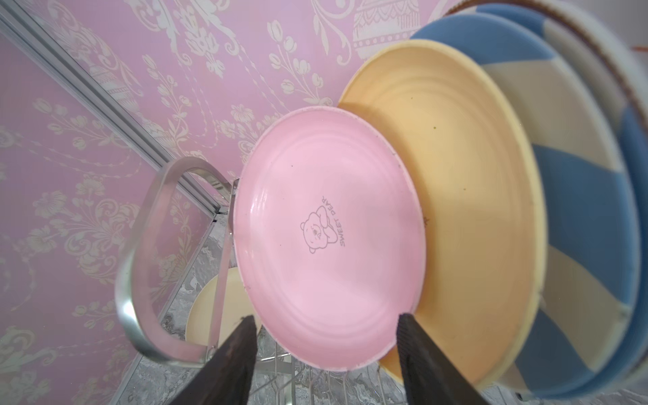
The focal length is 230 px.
Question: Please report how much more distance separates the camera from the spot at (110, 380) than from the spot at (270, 321).
[a] 2.9 inches [b] 12.9 inches [c] 27.4 inches [d] 6.1 inches
Answer: b

Question: Please report how much more distance separates the camera from the spot at (406, 294) than from the spot at (512, 208).
[a] 2.3 inches [b] 1.6 inches
Answer: a

Question: Please report how much more distance separates the camera from the spot at (344, 74) than from the spot at (458, 221).
[a] 20.2 inches [b] 8.0 inches [c] 5.0 inches [d] 12.7 inches
Answer: b

Question: Not the pixel distance, the real one: how far is the spot at (512, 208) from the spot at (344, 74)?
[a] 11.7 inches [b] 48.3 inches [c] 23.7 inches [d] 5.7 inches
Answer: a

Question: What depth does the camera see the spot at (313, 95) at?
[a] 6.6 inches [b] 14.7 inches [c] 9.8 inches
Answer: b

